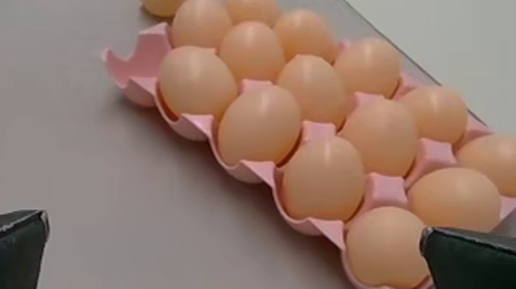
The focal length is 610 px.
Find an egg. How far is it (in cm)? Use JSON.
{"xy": [456, 196], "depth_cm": 28.0}
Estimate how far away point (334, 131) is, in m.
0.32
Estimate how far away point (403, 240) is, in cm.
25.7
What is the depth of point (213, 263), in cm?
28.9
